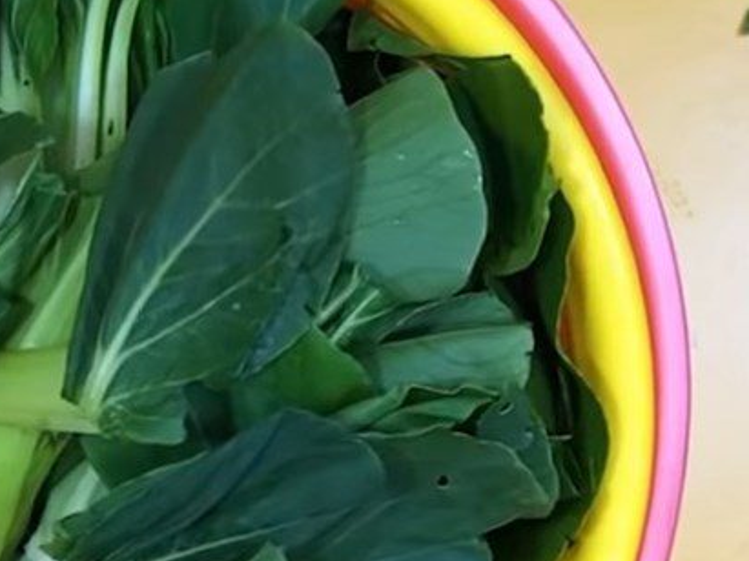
- Find the true width of the large green leaf at 212,230.
- 4.9cm
- real length of the large green leaf at 212,230?
- 9.3cm
- how far away is the large green leaf at 212,230 from the camera in this shot
- 52.4cm
